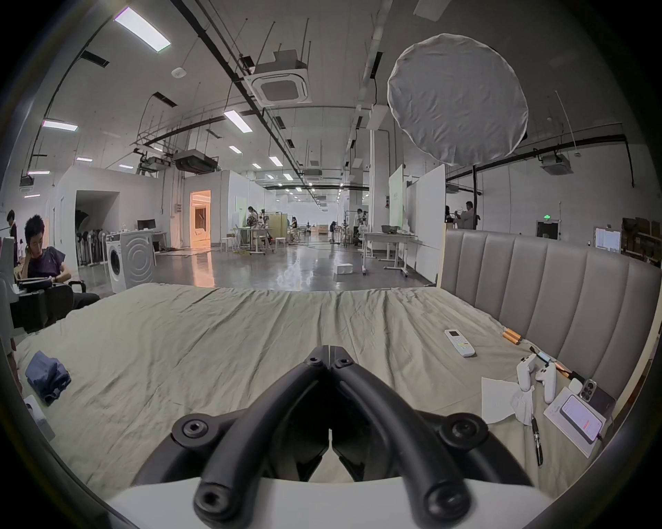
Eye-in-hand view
Which is at less depth: the point at (301, 284) or the point at (309, 200)?
point at (301, 284)
Estimate depth: the point at (503, 240). Measure in m.
0.57
So how far is the point at (397, 152) from the point at (428, 411), in m?
6.83
Could you estimate how far the point at (428, 411) is from the camera, in m?
0.28
Relative to the camera, is the point at (487, 261) farther off than the point at (486, 179)?
no
From where this photo was taken, how far away is the point at (397, 152), in m?
5.48
How far apart, point to point, are the point at (309, 200) and the point at (301, 284), in m?
5.29
